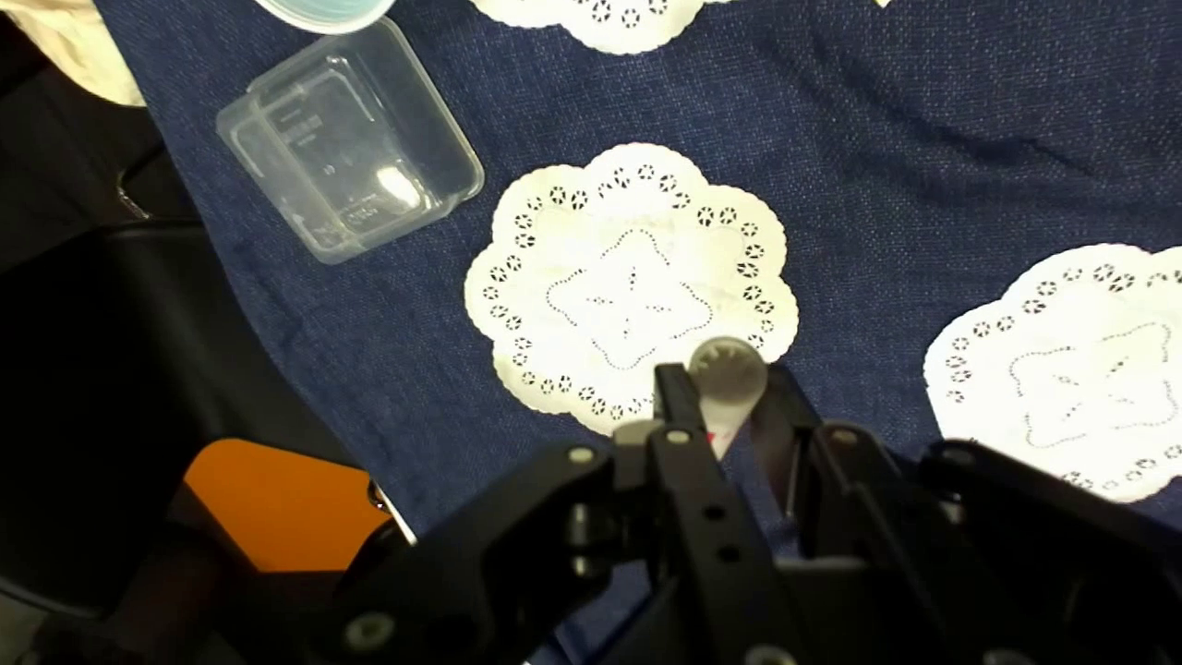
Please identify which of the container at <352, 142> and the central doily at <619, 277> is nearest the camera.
the container
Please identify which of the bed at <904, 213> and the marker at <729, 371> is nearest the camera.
the marker
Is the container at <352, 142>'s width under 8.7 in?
yep
